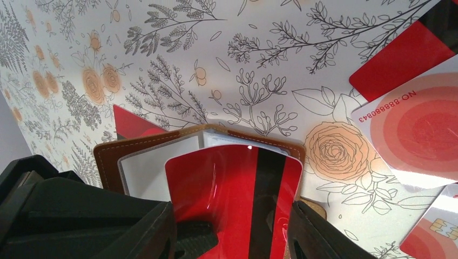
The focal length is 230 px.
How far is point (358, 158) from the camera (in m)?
0.133
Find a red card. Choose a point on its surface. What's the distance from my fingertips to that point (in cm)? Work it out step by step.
Where the fingertips would meet: pixel (234, 213), depth: about 9.5 cm
Red card: pixel (423, 47), depth: about 10.0 cm
Ahead = object depth - fingertip depth = 10.0 - 9.5 = 0.5 cm
Right of the fingertips: about 8.3 cm
Down from the fingertips: about -7.1 cm
Total distance = sqrt(ahead^2 + right^2 + down^2) = sqrt(0.5^2 + 8.3^2 + (-7.1)^2) = 10.9 cm
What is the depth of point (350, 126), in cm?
12.9
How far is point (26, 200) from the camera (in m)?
0.098
